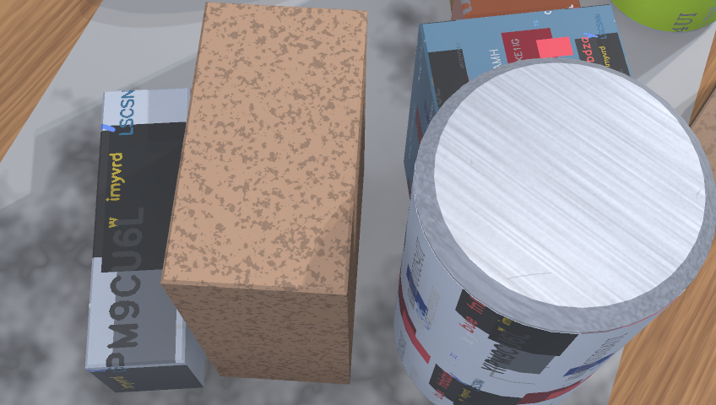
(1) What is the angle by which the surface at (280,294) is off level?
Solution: 89°.
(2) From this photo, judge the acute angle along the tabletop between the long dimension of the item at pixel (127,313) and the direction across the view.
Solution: 87°.
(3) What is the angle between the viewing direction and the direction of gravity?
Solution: 24°.
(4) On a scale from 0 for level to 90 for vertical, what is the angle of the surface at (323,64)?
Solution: 0°.
